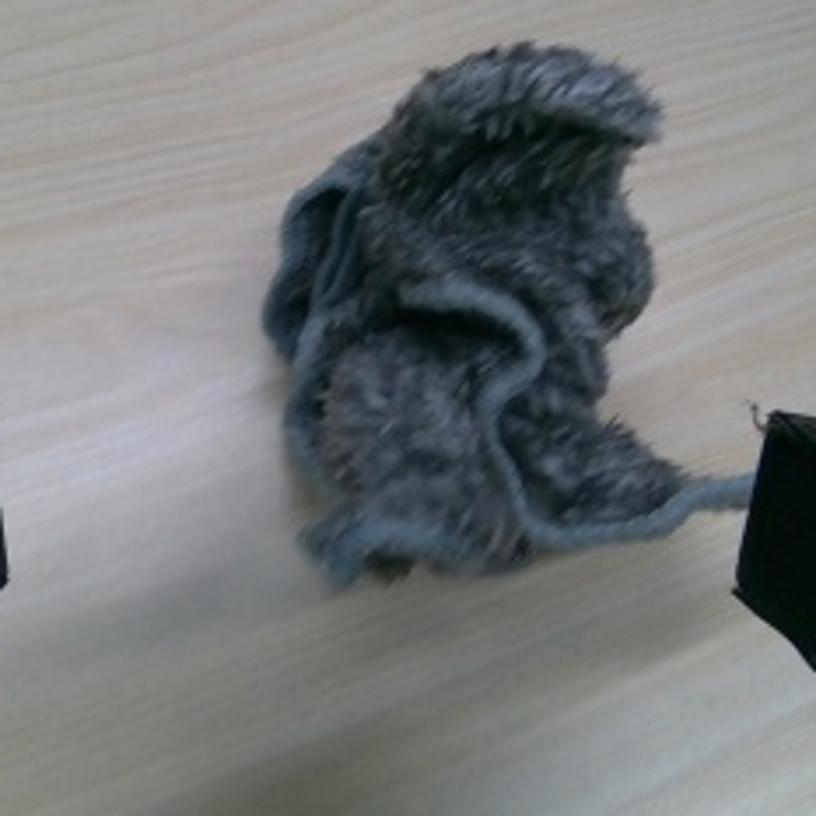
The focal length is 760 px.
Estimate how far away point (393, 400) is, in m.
0.130
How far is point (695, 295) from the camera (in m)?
0.214
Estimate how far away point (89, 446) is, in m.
0.178
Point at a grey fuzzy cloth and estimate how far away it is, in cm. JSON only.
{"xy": [464, 281], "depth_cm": 13.3}
